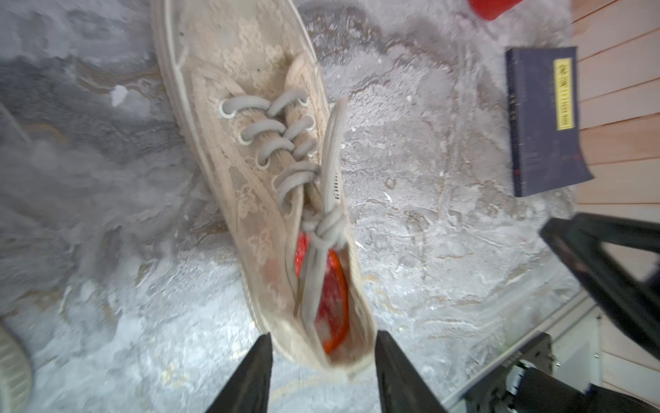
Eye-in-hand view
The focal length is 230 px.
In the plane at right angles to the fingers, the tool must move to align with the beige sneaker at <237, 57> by 2.0 inches left and 4.0 inches up.
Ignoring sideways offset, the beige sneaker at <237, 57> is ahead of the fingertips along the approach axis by 3.7 inches.
